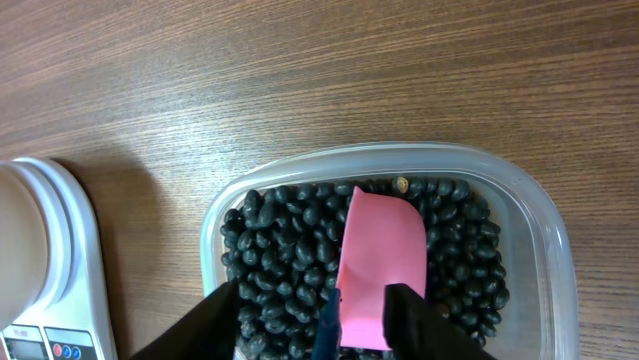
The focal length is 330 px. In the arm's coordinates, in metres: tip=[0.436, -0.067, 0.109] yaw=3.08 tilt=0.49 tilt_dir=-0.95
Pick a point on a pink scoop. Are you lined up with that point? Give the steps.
Pink scoop: at (382, 260)
Where the gripper would land: (347, 260)
Error right in the image ≈ 0.013 m
Error up in the image ≈ 0.000 m
Image right, in the arm's axes = (cos(yaw), sin(yaw)) = (cos(3.08), sin(3.08)) = (-0.998, 0.062)
Image up, in the arm's axes = (-sin(yaw), cos(yaw)) = (-0.062, -0.998)
Move = error right * image right + error up * image up = 0.013 * (-0.998, 0.062) + 0.000 * (-0.062, -0.998) = (-0.013, 0.001) m
Goal = tip + move = (0.436, -0.067) + (-0.013, 0.001) = (0.423, -0.066) m
Distance to move = sqrt((-0.013)^2 + 0.001^2) = 0.013 m
Lined up (within 0.02 m)? 0.013 < 0.02, so yes
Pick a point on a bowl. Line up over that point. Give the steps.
Bowl: at (346, 161)
Where the gripper would land: (347, 260)
Error right in the image ≈ -0.003 m
Error up in the image ≈ 0.040 m
Image right, in the arm's axes = (cos(yaw), sin(yaw)) = (cos(3.08), sin(3.08)) = (-0.998, 0.062)
Image up, in the arm's axes = (-sin(yaw), cos(yaw)) = (-0.062, -0.998)
Move = error right * image right + error up * image up = -0.003 * (-0.998, 0.062) + 0.040 * (-0.062, -0.998) = (0.001, -0.040) m
Goal = tip + move = (0.436, -0.067) + (0.001, -0.040) = (0.437, -0.107) m
Distance to move = sqrt(0.001^2 + (-0.040)^2) = 0.040 m
Lined up before moving (within 0.02 m)? 0.040 >= 0.02, so no
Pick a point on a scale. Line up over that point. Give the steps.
Scale: at (61, 330)
Where the gripper would land: (347, 260)
Error right in the image ≈ -0.285 m
Error up in the image ≈ -0.118 m
Image right, in the arm's axes = (cos(yaw), sin(yaw)) = (cos(3.08), sin(3.08)) = (-0.998, 0.062)
Image up, in the arm's axes = (-sin(yaw), cos(yaw)) = (-0.062, -0.998)
Move = error right * image right + error up * image up = -0.285 * (-0.998, 0.062) + (-0.118) * (-0.062, -0.998) = (0.292, 0.100) m
Goal = tip + move = (0.436, -0.067) + (0.292, 0.100) = (0.728, 0.033) m
Distance to move = sqrt(0.292^2 + 0.100^2) = 0.309 m
Lined up before moving (within 0.02 m)? 0.309 >= 0.02, so no
